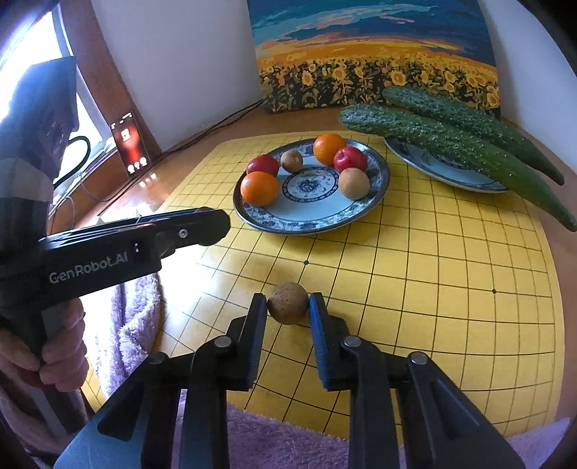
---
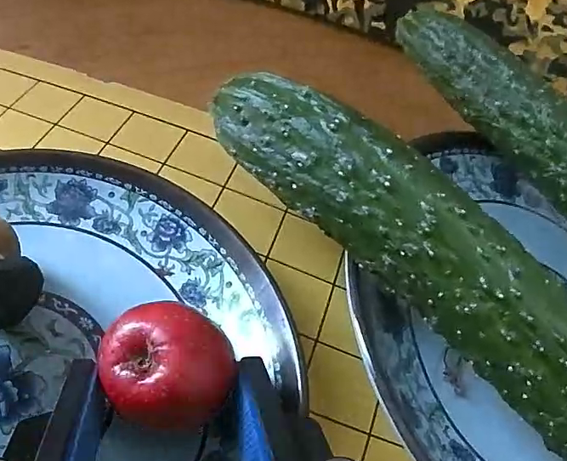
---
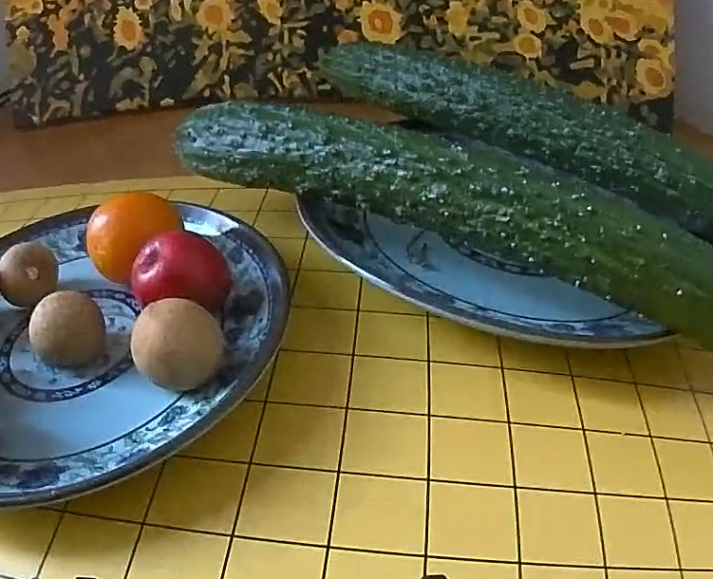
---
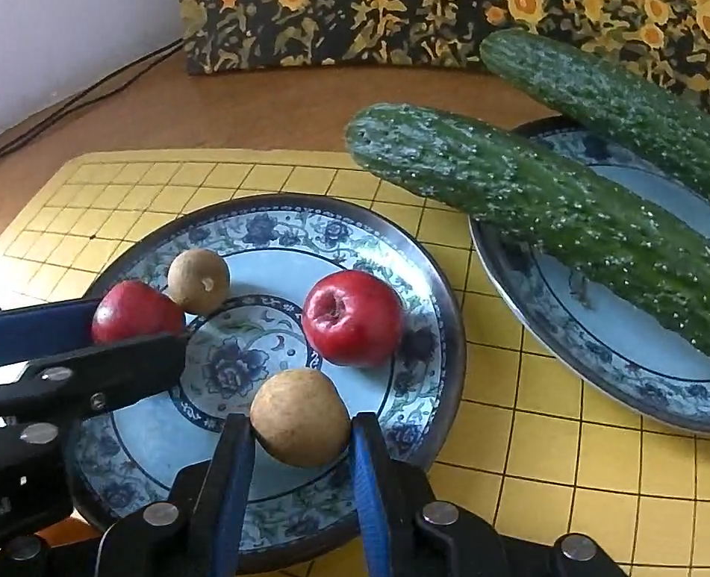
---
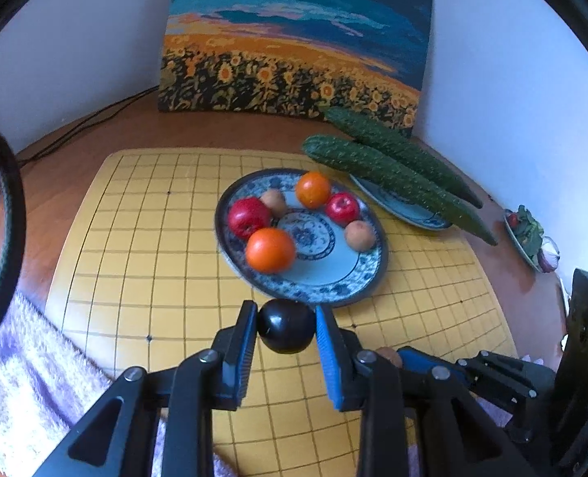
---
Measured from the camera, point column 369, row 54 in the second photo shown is 287 millimeters away.
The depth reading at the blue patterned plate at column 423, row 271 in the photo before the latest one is 160 millimeters.
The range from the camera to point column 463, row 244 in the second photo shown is 122 millimeters.
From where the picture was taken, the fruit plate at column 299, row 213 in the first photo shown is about 187 millimeters away.
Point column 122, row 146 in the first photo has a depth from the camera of 394 millimeters.
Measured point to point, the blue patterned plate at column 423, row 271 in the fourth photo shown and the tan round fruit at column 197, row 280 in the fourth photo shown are 80 millimeters apart.
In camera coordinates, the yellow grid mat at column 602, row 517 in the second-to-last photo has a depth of 112 millimeters.
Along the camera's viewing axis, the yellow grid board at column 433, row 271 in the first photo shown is 128 millimeters out.
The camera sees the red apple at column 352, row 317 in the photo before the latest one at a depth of 130 millimeters.
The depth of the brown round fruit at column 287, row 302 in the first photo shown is 119 millimeters.
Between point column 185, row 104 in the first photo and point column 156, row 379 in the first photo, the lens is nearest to point column 156, row 379 in the first photo.
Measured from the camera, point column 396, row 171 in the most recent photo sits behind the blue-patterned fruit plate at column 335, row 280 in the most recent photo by 49 millimeters.
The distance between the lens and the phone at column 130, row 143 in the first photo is 398 millimeters.
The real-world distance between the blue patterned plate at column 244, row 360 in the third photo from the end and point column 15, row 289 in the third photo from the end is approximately 92 millimeters.
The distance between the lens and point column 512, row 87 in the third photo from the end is 244 millimeters.
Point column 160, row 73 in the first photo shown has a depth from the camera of 347 millimeters.
